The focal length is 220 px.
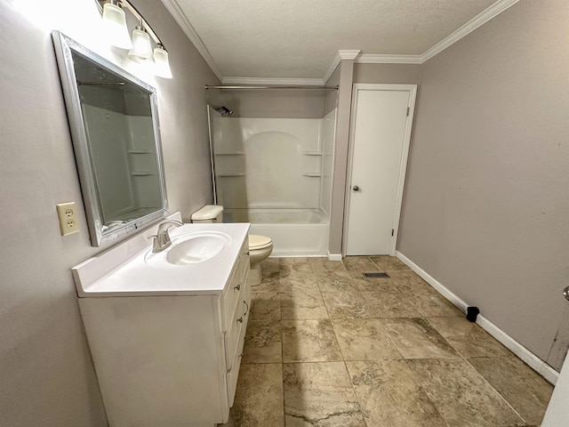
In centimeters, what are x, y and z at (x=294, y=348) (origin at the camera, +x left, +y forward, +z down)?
(-7, 148, 92)

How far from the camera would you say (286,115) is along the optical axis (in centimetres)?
335

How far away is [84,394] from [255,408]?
75 cm

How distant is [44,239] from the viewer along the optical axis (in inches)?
27.5

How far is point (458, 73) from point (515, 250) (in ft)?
5.02

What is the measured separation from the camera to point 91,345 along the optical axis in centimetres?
86

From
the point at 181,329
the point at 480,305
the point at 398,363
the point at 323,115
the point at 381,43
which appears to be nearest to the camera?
the point at 181,329

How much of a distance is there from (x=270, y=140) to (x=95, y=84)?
2724 mm

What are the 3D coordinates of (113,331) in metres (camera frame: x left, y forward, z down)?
(0.66, 0.84, 0.46)

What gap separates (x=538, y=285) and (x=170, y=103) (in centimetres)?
270

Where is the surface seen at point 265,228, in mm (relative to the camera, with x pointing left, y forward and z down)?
(244, 2768, 187)

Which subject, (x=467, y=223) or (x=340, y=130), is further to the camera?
(x=340, y=130)

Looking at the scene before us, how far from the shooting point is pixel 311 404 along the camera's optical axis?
114 centimetres

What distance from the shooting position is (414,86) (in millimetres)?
2420

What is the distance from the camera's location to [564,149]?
1.21 m

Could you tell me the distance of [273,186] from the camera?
363 centimetres

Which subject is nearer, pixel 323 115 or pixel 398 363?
pixel 398 363

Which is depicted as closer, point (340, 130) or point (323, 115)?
point (340, 130)

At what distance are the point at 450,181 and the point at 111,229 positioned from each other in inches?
99.2

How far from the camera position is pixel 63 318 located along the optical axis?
77 cm

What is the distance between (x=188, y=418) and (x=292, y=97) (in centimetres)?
357

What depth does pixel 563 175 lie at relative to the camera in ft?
3.99

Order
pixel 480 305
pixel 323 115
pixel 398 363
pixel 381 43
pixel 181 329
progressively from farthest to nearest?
pixel 323 115 > pixel 381 43 > pixel 480 305 > pixel 398 363 > pixel 181 329
